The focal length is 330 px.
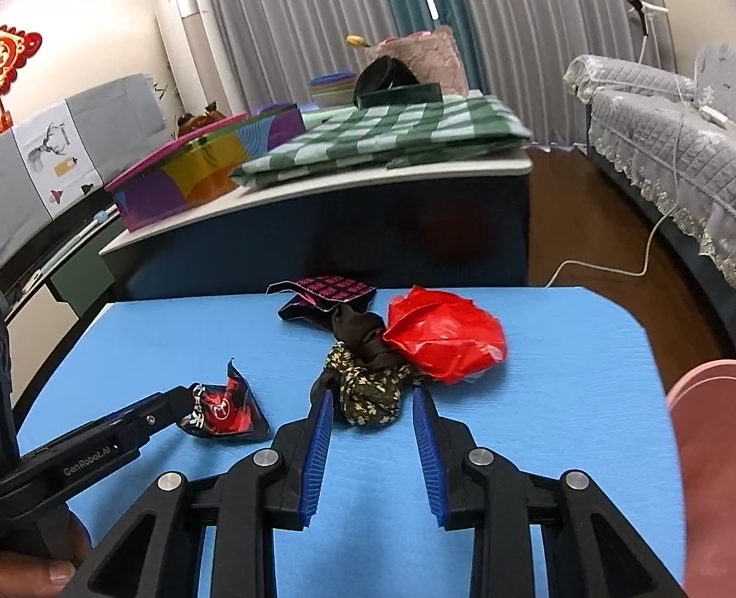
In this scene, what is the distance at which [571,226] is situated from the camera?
866mm

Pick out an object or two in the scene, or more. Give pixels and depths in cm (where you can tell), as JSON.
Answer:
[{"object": "black-and-pink packet", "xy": [326, 294], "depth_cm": 24.4}, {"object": "grey sofa", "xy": [689, 146]}, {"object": "red plastic bag", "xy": [443, 339], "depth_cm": 17.8}, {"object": "dark counter", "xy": [319, 225], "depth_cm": 26.4}, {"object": "dark floral wad", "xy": [371, 387], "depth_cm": 17.5}, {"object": "green checked cloth", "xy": [382, 130]}]

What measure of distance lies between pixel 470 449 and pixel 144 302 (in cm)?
50.3

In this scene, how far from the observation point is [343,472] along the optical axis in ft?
0.533

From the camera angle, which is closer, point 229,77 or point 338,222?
point 338,222

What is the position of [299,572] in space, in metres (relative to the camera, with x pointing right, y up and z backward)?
(-0.035, -0.137, -0.118)

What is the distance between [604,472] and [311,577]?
16.0 centimetres

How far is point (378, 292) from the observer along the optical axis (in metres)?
0.281

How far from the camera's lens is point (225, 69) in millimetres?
1521

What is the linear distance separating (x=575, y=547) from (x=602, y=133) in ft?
4.863

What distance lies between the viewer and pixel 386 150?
229mm

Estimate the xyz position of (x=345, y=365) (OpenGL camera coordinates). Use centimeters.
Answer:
(-1.3, -3.8, -18.4)

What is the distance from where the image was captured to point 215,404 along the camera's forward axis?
18.9 cm

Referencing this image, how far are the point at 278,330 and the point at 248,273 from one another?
84 mm

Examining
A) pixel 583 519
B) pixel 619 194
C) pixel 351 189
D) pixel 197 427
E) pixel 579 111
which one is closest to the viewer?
pixel 583 519

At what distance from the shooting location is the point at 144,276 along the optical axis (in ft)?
1.276

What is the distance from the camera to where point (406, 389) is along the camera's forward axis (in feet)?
0.650

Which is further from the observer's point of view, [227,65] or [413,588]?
[227,65]
